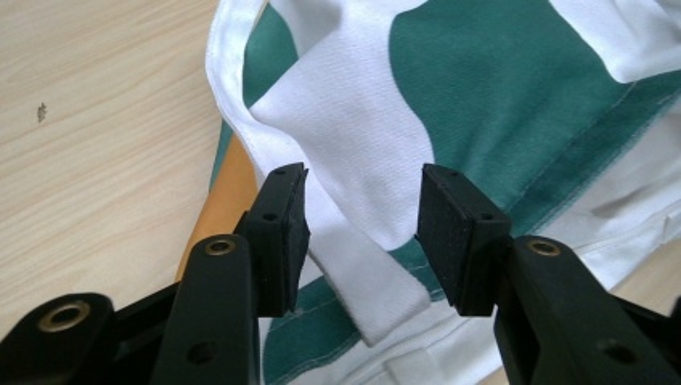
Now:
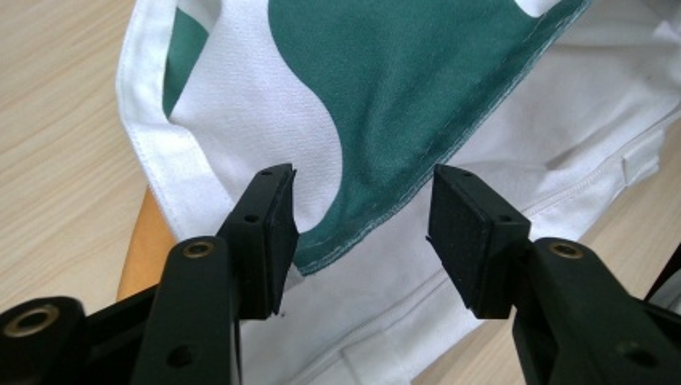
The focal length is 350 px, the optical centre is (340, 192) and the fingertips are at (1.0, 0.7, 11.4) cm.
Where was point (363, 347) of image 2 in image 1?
[406, 362]
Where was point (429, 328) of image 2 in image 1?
[469, 352]
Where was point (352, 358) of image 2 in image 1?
[396, 372]
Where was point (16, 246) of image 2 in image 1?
[64, 214]
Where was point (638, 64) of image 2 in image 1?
out of view
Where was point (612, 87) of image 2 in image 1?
[661, 150]
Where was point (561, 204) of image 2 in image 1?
[605, 250]
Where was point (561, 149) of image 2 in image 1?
[606, 199]
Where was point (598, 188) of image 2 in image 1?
[641, 241]
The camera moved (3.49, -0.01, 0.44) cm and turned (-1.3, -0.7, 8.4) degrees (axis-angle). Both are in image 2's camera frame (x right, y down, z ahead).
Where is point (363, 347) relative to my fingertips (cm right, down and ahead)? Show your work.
Same point in image 1: (406, 362)
Lens distortion: small
With the camera's turn undone = (406, 362) rotated by (1.3, 0.7, -8.4) degrees = (433, 341)
Parallax in x = 433 - 363 = 70 px
Pixels from centre = 433 - 340 = 93 px
Depth = (focal length * move right - pixels from centre * move ahead) / parallax = (350 * 3.49 - 93 * 0.44) / 70 = (1221.5 - 40.92) / 70 = 1180.58 / 70 = 16.9 cm
Right of the camera = (x - centre x) * depth / focal length = (363 - 340) * 16.9 / 350 = 1.1 cm
Down from the camera = (y - centre y) * depth / focal length = (347 - 192) * 16.9 / 350 = 7.5 cm
From the fingertips = (right, down, depth) - fingertips = (1.1, 7.5, 16.9) - (1.0, 0.7, 11.4) = (0.1, 6.8, 5.5) cm
If I closed now, would that point be between the fingertips? no
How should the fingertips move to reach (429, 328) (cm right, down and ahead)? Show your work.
Same point in image 1: (469, 352)
Lens distortion: small
With the camera's turn undone = (469, 352) rotated by (1.3, 0.7, -8.4) degrees = (494, 323)
Parallax in x = 494 - 429 = 65 px
Pixels from centre = 494 - 340 = 154 px
Depth = (focal length * move right - pixels from centre * move ahead) / parallax = (350 * 3.49 - 154 * 0.44) / 65 = (1221.5 - 67.76) / 65 = 1153.74 / 65 = 17.7 cm
Right of the camera = (x - centre x) * depth / focal length = (429 - 340) * 17.7 / 350 = 4.5 cm
Down from the camera = (y - centre y) * depth / focal length = (328 - 192) * 17.7 / 350 = 6.9 cm
From the fingertips = (right, down, depth) - fingertips = (4.5, 6.9, 17.7) - (1.0, 0.7, 11.4) = (3.5, 6.2, 6.3) cm
If I closed now, would that point be between the fingertips? no
